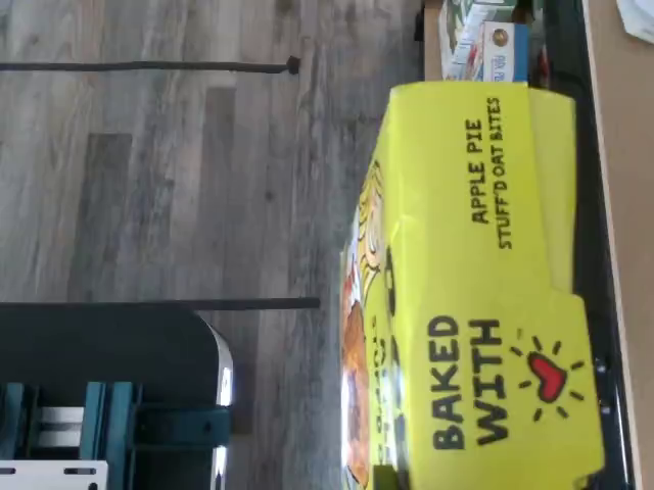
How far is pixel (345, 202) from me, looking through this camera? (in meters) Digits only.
1.091
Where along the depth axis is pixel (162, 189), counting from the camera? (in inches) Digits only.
43.4
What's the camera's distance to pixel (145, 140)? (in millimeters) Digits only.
1137
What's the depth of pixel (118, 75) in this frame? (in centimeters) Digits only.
118.2
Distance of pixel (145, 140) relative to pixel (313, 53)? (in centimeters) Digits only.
35.7
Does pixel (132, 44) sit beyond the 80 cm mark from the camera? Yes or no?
Yes.
